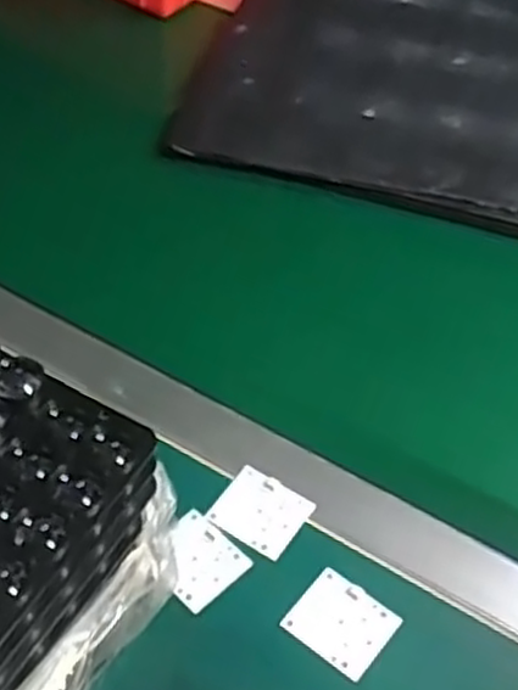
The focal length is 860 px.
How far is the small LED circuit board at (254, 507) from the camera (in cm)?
49.1
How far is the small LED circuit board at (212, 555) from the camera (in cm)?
47.3
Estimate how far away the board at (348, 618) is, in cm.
45.1
